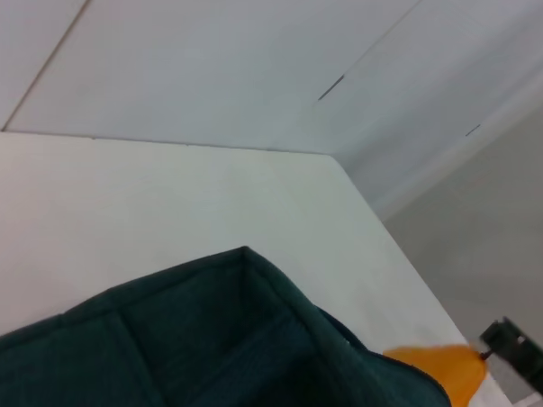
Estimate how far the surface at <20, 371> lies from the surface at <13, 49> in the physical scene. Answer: 0.209 metres
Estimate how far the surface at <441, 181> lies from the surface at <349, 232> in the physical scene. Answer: 0.796 metres
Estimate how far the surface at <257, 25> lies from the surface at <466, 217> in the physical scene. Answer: 1.127 metres
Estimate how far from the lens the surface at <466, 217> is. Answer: 1.467 metres
